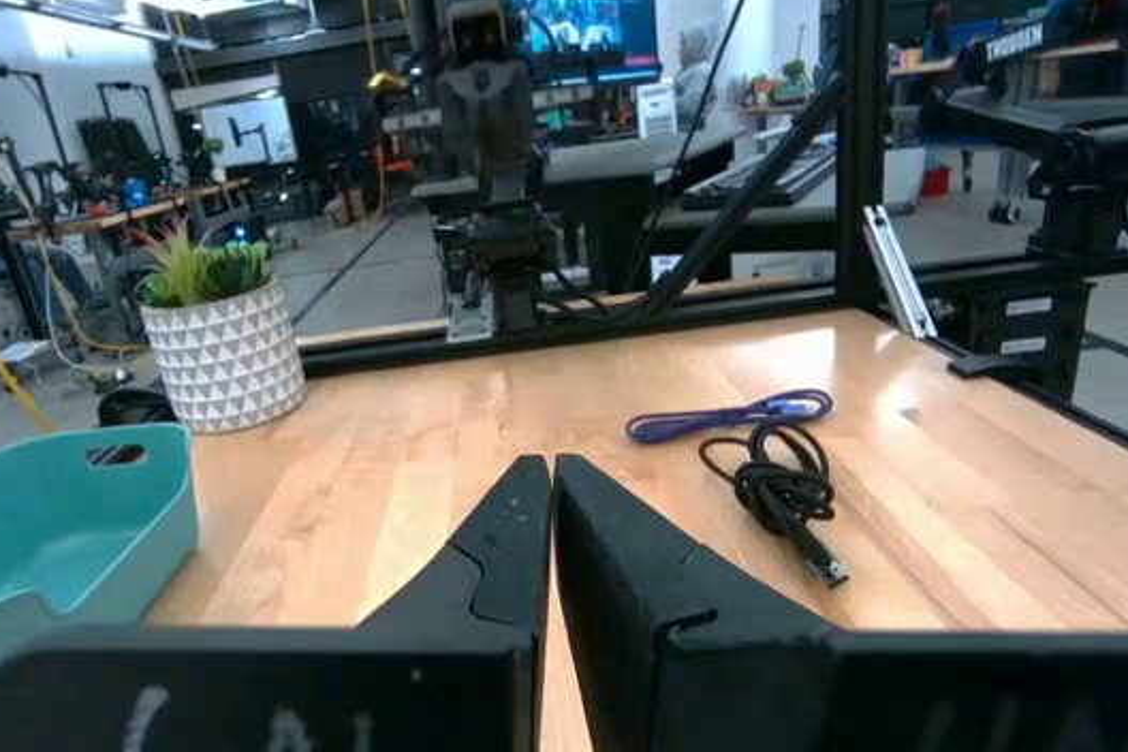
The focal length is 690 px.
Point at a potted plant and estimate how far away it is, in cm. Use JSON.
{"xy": [214, 310], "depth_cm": 61.5}
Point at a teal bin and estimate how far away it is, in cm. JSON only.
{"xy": [43, 545], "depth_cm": 47.0}
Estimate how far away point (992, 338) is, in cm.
73.4
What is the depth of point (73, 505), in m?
0.480
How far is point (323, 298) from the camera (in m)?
4.859
